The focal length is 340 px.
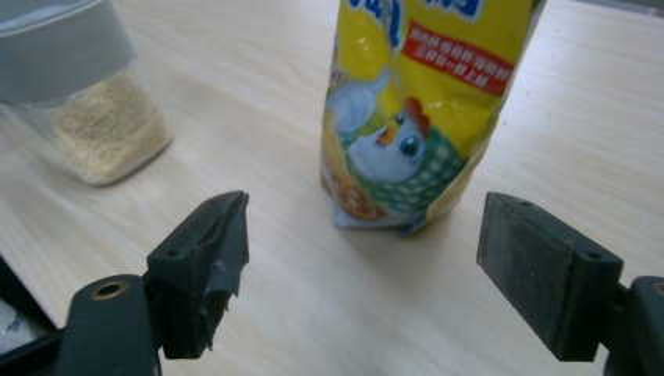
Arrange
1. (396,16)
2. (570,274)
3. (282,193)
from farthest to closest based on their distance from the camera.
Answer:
(282,193)
(396,16)
(570,274)

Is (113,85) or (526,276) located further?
(113,85)

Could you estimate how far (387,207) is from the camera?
166 millimetres

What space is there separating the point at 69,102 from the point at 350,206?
0.534 ft

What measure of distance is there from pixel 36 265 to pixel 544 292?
0.250 metres

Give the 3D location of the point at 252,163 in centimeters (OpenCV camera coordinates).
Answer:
(-5.6, -1.7, 24.3)

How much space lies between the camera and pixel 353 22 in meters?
0.155

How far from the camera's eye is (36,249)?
203 mm

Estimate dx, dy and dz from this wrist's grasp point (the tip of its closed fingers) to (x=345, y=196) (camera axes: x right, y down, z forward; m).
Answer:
(-0.001, -0.002, 0.072)

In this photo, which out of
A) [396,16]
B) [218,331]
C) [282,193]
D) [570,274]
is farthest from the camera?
[282,193]

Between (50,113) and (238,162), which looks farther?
(238,162)

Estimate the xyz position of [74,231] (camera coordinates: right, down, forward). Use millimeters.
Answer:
(-160, 27, 211)

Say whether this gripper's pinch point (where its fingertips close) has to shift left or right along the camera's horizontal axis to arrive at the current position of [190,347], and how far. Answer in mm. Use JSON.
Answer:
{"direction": "left", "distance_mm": 37}

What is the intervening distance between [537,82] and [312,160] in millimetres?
215

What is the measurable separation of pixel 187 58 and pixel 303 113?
155 mm

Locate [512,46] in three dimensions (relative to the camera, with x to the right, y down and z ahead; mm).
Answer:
(51, -40, 95)

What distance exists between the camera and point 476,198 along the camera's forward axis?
0.709ft

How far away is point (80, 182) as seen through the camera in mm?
234

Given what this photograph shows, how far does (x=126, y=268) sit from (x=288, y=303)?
9.7 centimetres

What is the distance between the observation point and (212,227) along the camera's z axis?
0.077 metres

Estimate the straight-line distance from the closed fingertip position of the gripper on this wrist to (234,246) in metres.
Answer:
0.043

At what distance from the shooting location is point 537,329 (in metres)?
0.076

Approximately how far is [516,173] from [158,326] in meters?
0.230

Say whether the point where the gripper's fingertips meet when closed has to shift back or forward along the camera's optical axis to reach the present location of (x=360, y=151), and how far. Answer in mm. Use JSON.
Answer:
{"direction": "forward", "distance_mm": 48}

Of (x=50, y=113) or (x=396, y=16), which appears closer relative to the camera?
(x=396, y=16)

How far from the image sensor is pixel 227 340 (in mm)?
165

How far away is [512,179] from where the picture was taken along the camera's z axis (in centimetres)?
22.5
